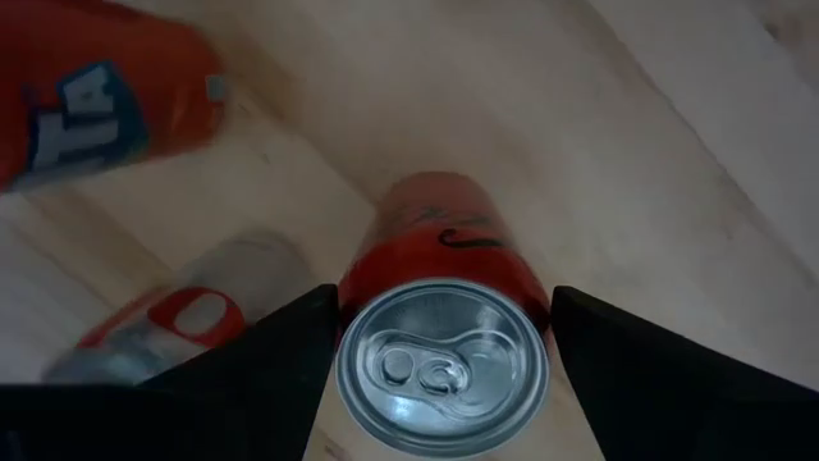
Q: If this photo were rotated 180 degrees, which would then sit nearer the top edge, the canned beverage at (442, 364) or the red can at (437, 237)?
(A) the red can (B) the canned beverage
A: (B) the canned beverage
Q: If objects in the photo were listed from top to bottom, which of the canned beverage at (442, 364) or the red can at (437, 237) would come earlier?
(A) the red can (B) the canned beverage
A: (A) the red can
